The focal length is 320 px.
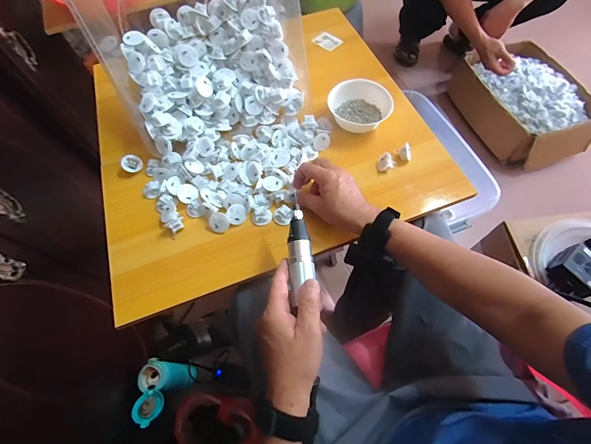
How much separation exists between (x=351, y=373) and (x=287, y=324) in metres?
0.228

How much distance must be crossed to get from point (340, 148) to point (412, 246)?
244mm

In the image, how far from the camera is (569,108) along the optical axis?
3.185ft

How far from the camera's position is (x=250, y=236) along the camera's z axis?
507 millimetres

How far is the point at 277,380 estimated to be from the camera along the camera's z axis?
332 mm

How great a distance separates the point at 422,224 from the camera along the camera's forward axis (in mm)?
529

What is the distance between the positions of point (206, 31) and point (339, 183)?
1.198 ft

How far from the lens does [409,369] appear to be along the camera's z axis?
50.9 cm

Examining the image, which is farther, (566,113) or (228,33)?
(566,113)

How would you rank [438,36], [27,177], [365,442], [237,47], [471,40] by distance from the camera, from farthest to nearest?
[438,36]
[471,40]
[27,177]
[237,47]
[365,442]

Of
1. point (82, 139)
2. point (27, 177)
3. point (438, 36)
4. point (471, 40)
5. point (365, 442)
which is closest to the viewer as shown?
point (365, 442)

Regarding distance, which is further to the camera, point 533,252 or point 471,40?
point 471,40

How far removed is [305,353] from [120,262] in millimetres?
332

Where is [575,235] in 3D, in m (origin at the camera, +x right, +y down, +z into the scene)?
(0.591, 0.029, 0.649)

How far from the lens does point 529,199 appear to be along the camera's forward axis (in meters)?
1.075

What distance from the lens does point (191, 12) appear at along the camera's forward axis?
0.525 metres

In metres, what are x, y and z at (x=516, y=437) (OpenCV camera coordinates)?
(0.221, 0.213, 0.316)

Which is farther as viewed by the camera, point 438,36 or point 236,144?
point 438,36

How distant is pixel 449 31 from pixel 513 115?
54.2 centimetres

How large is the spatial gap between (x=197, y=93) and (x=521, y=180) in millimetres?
1083

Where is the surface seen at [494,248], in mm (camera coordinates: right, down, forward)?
(451, 60, 704)

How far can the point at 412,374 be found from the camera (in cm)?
50.1

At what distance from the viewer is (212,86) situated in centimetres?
53.9
